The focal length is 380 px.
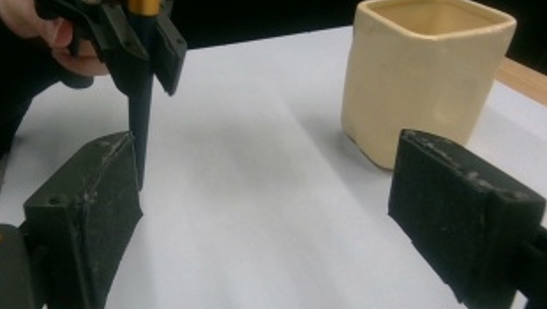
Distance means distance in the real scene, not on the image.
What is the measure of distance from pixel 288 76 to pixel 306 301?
0.28 metres

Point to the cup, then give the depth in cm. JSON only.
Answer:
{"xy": [429, 71], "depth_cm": 25.3}

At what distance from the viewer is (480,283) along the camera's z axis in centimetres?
7.6

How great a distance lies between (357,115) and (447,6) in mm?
105

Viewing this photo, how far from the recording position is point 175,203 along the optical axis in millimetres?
279

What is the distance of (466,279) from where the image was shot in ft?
0.26

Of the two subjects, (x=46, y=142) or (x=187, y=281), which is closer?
(x=187, y=281)

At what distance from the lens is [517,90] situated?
46.4cm

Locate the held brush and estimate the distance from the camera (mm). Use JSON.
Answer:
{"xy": [142, 106], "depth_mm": 170}

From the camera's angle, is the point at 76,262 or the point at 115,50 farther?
the point at 115,50

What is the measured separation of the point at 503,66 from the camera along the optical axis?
0.51 metres

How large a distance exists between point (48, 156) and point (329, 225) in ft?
0.82

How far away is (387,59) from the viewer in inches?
10.40

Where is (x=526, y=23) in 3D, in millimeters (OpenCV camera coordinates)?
(760, -394, 1244)

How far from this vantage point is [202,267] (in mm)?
235

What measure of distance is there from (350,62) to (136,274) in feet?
0.72

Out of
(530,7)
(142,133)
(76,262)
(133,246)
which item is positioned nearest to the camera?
(76,262)

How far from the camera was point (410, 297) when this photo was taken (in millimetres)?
224

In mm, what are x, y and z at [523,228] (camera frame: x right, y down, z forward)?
(44, 13, 72)
